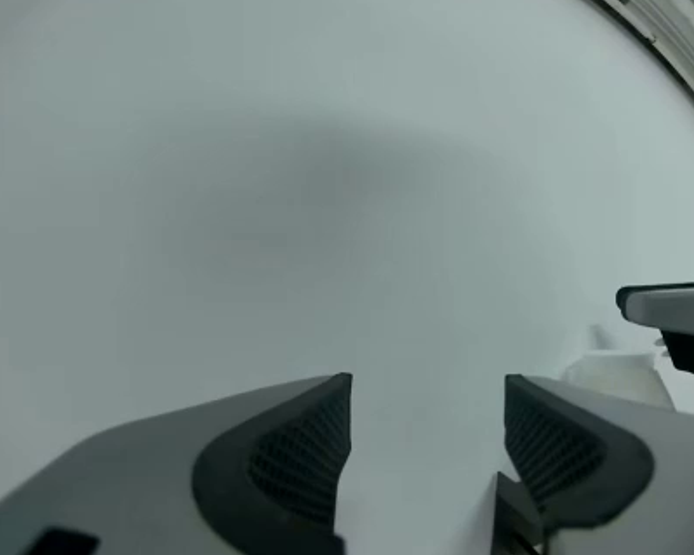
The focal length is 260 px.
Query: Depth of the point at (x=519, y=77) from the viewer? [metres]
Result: 0.23 metres.
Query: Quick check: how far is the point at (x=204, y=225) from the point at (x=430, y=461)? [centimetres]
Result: 22 centimetres.
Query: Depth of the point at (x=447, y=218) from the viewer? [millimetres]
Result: 189 millimetres.
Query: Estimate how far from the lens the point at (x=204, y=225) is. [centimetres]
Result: 18 centimetres.
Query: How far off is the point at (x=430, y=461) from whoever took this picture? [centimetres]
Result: 16 centimetres.
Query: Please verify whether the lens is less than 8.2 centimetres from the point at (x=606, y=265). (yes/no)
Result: No.
